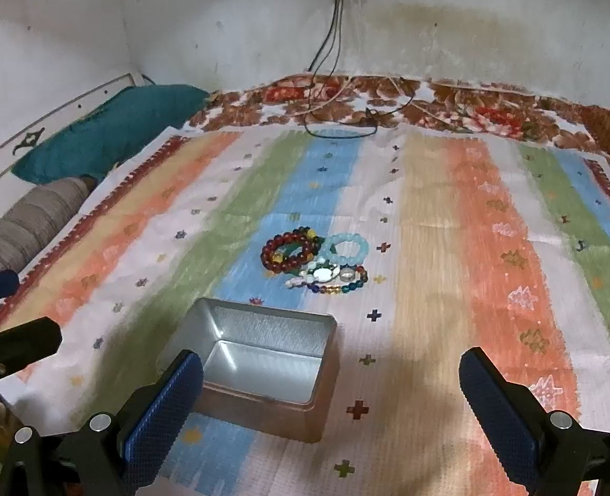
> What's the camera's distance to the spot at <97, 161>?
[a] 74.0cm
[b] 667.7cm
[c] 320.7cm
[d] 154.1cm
a
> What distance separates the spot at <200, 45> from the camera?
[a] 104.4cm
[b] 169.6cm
a
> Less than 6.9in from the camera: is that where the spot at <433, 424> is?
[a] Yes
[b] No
b
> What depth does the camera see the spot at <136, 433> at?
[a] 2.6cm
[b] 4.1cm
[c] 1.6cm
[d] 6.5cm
d
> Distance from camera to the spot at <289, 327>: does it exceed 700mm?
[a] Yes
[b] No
b
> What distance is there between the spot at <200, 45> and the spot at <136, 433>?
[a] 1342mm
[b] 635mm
a
